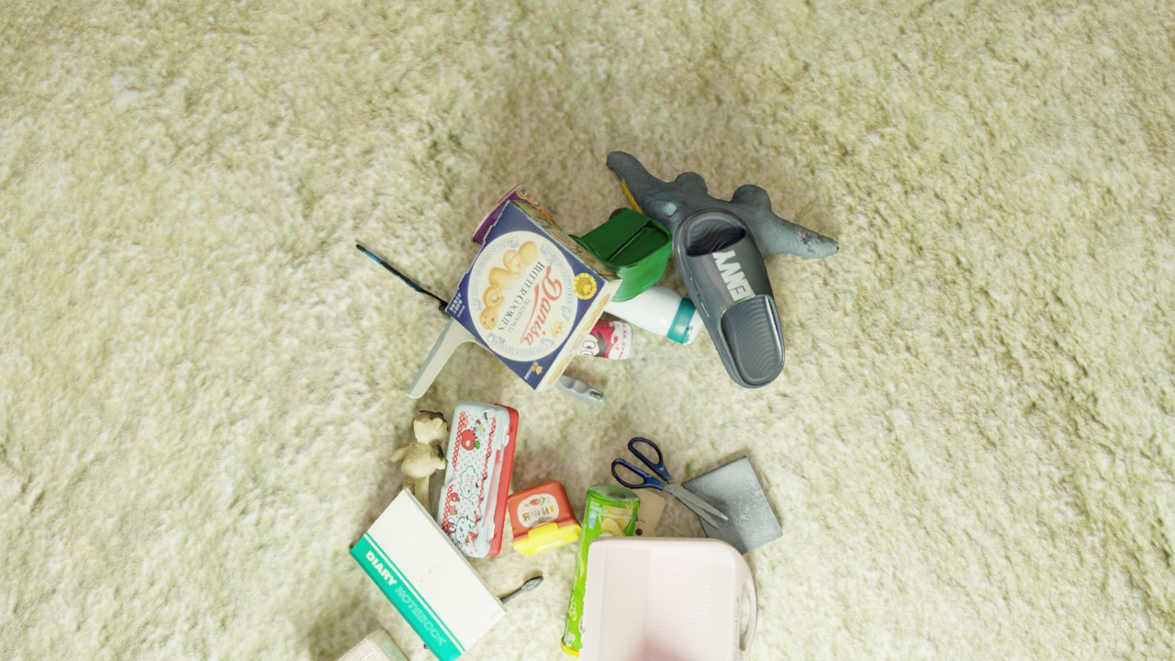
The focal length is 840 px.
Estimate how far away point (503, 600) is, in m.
1.135
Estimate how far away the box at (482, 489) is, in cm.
111.4
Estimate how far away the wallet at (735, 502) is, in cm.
114.7
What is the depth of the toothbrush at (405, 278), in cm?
122.2
